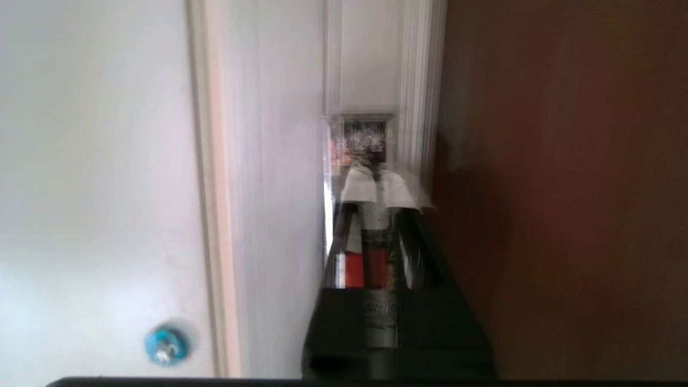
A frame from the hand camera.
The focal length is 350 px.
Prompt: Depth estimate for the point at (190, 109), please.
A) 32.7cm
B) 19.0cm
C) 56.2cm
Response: A) 32.7cm

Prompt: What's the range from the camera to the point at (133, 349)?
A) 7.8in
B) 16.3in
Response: B) 16.3in

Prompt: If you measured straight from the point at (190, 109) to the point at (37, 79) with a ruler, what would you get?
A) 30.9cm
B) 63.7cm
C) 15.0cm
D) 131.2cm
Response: C) 15.0cm

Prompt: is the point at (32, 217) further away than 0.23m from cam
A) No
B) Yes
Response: B) Yes

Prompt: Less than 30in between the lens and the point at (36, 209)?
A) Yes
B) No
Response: A) Yes

